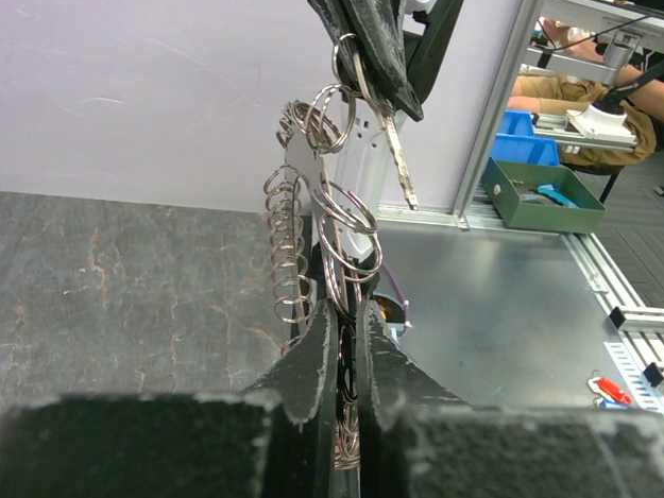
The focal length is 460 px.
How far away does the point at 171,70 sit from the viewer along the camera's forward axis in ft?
2.474

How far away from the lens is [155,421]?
0.033m

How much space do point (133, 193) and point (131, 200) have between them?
0.017 m

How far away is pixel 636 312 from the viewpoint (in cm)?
72.9

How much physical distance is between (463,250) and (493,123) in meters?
0.233

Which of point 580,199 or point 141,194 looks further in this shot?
point 580,199

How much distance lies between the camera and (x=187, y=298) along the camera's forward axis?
68.8cm

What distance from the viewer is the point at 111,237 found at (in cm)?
77.3

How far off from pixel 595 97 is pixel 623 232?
137.6 cm

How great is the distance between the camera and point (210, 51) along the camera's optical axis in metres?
0.735

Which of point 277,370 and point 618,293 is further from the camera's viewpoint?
point 618,293

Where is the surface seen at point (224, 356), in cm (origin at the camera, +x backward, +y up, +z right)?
(-61.7, -14.3, -14.2)

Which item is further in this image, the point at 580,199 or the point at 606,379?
the point at 580,199

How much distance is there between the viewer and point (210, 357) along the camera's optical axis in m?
0.613

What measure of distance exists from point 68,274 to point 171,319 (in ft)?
0.599

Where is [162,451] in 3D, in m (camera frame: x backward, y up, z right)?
(-0.031, -0.014, -0.011)

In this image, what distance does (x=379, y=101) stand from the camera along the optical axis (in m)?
0.155

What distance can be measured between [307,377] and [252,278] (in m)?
0.660

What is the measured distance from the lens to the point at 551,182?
1.035 meters

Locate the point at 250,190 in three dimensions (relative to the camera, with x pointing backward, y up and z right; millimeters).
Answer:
(-889, 112, -155)

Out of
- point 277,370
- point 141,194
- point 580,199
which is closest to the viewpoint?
point 277,370

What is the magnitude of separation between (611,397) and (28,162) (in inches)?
40.87

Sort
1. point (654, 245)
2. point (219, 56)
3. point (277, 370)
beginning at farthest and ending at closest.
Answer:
point (654, 245) > point (219, 56) > point (277, 370)
